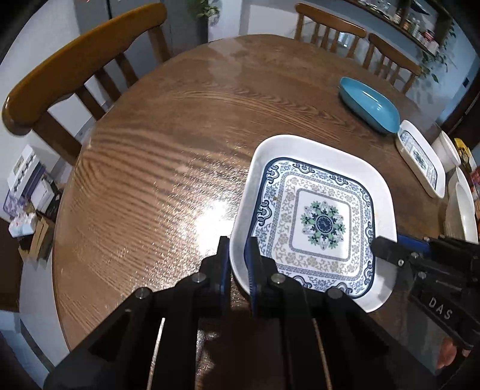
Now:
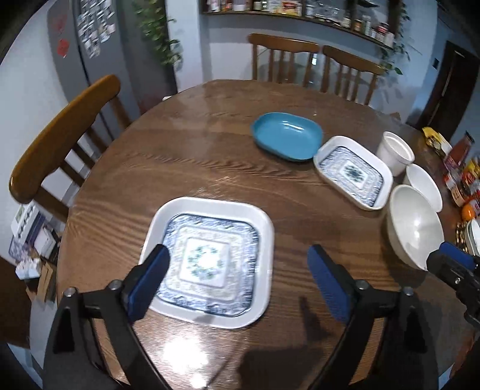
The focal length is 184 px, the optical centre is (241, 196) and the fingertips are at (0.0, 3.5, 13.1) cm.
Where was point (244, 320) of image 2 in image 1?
[370, 301]
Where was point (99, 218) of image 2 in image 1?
[134, 152]
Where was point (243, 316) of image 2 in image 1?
[366, 297]
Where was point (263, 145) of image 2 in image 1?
[354, 105]
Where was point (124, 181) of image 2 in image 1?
[174, 108]
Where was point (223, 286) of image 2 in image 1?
[348, 258]
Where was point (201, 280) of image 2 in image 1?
[323, 250]
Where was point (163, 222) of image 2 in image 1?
[262, 164]
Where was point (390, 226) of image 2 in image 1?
[450, 216]
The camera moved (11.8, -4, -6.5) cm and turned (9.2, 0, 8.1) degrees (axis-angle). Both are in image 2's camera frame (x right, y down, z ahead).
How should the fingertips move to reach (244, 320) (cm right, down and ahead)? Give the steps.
Same point in image 1: (370, 301)
Lens distortion: too large to triangulate
Depth by eye ≈ 16.6 cm
Right of the camera ≈ 0.3 cm
Down from the camera ≈ 13.4 cm
From the fingertips = (right, down, depth) - fingertips = (0.3, 13.4, 16.6) - (0.0, 3.5, 13.1) = (0.3, 9.9, 3.5) cm
Would the fingertips close on that exact spot? no
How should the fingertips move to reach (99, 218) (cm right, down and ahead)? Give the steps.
Same point in image 1: (134, 152)
Lens distortion: too large to triangulate
Depth by eye ≈ 23.9 cm
Right of the camera ≈ -23.6 cm
Down from the camera ≈ 3.8 cm
From the fingertips = (right, down, depth) - fingertips = (-23.6, 3.8, 23.9) - (0.0, 3.5, 13.1) = (-23.6, 0.3, 10.8) cm
Would the fingertips close on that exact spot? no
